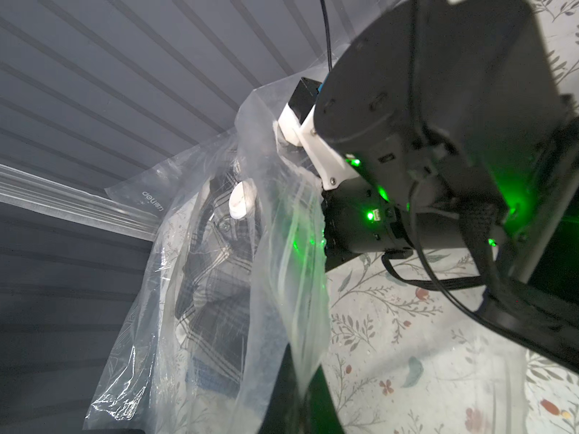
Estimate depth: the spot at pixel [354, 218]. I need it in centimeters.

Close to 16.7 cm.

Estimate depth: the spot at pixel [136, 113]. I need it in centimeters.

Close to 42.4 cm.

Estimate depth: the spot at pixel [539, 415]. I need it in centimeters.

Close to 16.3 cm.

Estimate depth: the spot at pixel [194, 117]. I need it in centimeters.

Close to 45.4 cm.

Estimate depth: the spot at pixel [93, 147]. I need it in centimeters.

Close to 45.6 cm.

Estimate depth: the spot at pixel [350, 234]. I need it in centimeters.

Close to 17.2 cm.

